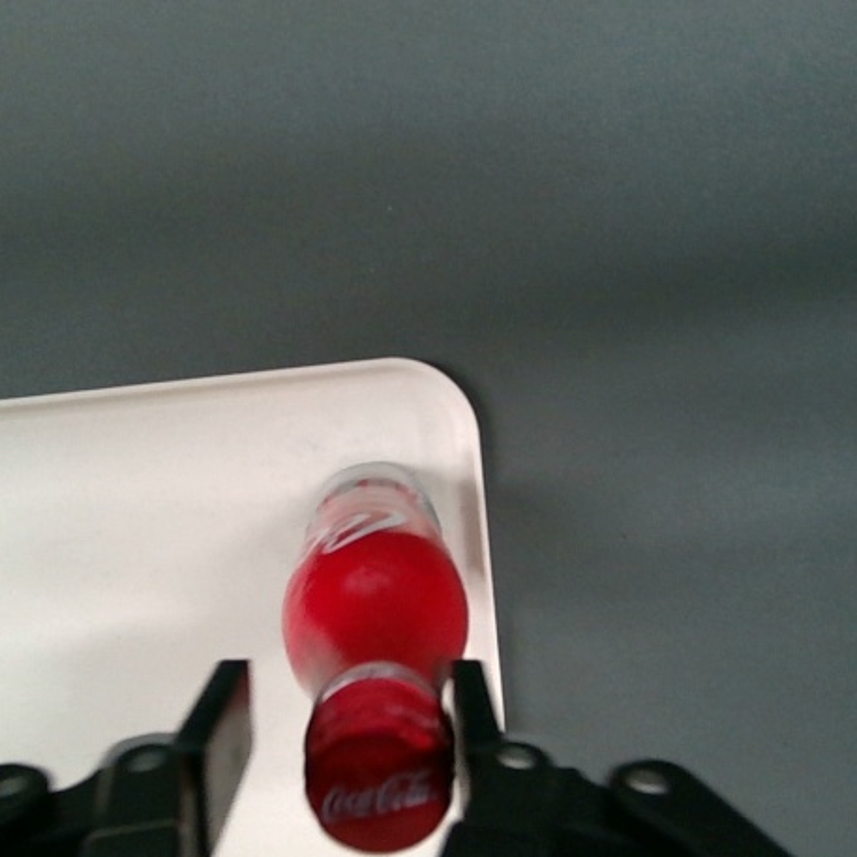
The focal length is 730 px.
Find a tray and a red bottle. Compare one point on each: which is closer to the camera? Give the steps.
Tray: at (15, 580), depth ~ 30.7 cm
Red bottle: at (374, 623), depth ~ 16.1 cm
Depths: 16.1 < 30.7
Answer: red bottle
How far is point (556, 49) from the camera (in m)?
0.28
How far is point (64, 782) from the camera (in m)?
0.32
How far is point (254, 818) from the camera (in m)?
0.32
